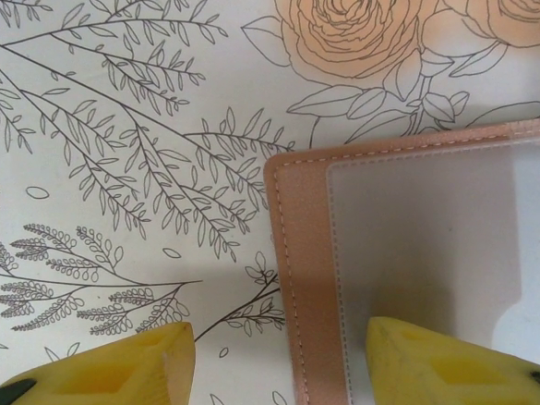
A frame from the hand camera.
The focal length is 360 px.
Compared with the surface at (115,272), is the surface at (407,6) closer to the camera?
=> Yes
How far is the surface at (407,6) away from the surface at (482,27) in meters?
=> About 0.018m
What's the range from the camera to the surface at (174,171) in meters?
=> About 0.103m
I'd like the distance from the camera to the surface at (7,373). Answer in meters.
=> About 0.123m
